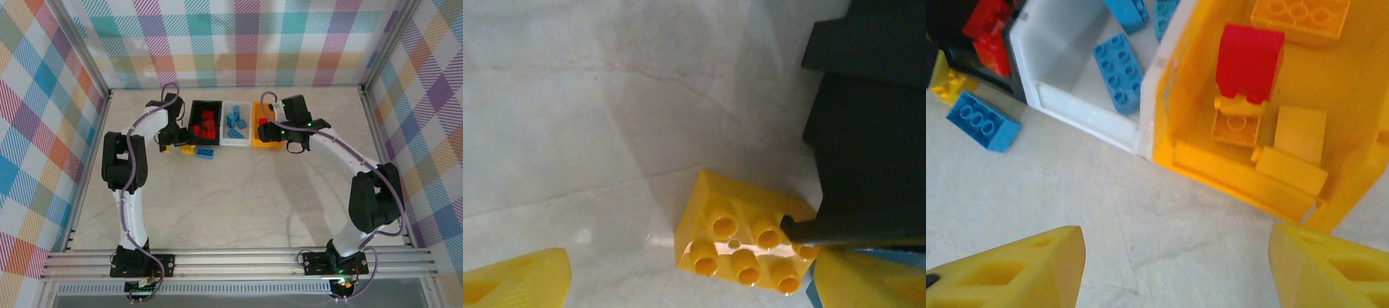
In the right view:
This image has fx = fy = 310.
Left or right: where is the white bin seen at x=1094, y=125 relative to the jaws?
I'm going with left.
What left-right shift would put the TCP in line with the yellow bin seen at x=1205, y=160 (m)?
0.020 m to the right to line up with the yellow bin seen at x=1205, y=160.
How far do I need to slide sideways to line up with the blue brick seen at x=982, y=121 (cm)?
17.4 cm to the left.
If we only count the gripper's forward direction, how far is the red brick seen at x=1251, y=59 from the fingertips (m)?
Looks like 0.094 m.
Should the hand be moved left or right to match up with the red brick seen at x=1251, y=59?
The red brick seen at x=1251, y=59? right.
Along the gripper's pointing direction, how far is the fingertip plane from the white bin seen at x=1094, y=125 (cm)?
That'd be 13.9 cm.
